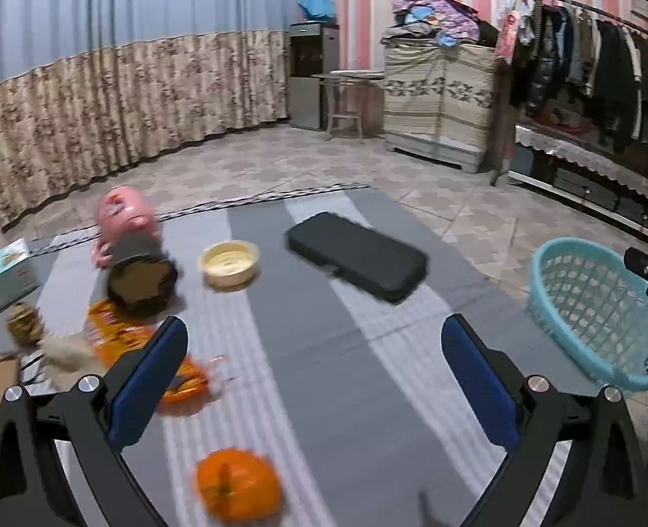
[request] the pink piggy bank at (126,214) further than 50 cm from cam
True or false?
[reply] False.
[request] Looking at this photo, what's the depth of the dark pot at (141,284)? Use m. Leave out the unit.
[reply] 0.259
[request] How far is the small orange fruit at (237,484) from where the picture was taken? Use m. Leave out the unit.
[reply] 0.128
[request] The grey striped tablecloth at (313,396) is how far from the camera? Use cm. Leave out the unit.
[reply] 21.6
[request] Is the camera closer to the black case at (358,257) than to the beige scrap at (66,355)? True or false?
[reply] False.
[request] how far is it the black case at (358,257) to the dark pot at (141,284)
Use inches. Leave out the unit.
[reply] 8.6
